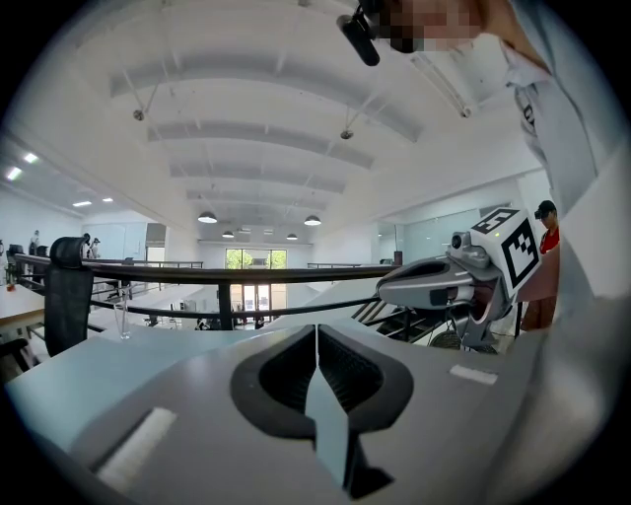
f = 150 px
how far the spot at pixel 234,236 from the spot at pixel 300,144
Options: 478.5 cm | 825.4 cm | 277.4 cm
478.5 cm
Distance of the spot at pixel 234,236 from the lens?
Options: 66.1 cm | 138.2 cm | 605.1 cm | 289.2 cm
605.1 cm
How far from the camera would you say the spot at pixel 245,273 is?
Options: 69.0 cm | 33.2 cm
69.0 cm
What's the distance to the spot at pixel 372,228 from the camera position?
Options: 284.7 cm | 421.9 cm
421.9 cm
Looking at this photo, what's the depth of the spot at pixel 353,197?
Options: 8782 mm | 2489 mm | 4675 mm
4675 mm
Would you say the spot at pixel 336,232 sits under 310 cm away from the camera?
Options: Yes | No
No
